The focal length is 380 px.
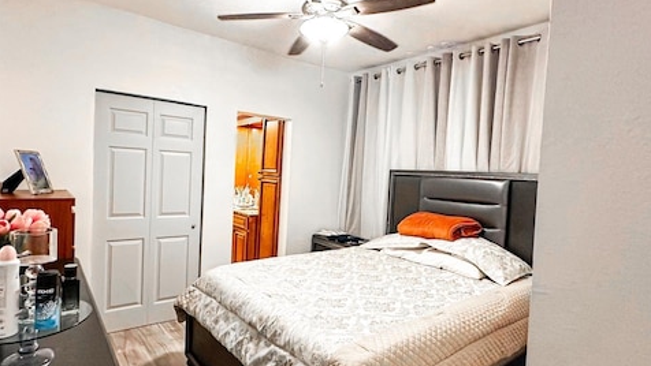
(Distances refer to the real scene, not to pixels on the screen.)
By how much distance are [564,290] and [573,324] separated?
0.18ft

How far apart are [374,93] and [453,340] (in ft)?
9.92

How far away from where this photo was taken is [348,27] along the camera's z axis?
7.93 ft

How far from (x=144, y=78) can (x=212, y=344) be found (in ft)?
7.06

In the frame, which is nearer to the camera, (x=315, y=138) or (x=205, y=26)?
(x=205, y=26)

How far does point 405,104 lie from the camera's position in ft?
13.0

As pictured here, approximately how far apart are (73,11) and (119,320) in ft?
7.96

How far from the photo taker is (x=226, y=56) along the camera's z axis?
138 inches

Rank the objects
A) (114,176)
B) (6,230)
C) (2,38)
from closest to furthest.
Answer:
(6,230) < (2,38) < (114,176)

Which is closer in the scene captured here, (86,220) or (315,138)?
(86,220)

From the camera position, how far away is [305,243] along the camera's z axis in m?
4.29

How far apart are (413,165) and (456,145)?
49 cm

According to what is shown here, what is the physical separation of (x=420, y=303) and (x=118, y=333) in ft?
8.03

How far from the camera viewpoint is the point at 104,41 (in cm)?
285

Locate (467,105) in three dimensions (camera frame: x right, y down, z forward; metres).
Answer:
(1.24, -0.68, 3.45)

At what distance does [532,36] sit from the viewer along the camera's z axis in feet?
10.0

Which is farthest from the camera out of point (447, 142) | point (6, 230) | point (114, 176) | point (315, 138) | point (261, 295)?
point (315, 138)

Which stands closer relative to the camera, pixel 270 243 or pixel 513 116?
pixel 513 116

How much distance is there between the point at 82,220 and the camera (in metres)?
2.81

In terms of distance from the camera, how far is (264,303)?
1.90m

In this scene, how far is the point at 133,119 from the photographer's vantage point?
10.0 feet

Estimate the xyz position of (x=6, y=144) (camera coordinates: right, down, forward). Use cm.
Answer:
(-216, -26, 247)

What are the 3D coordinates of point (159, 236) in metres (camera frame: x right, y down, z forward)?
(-1.45, 0.47, 3.25)
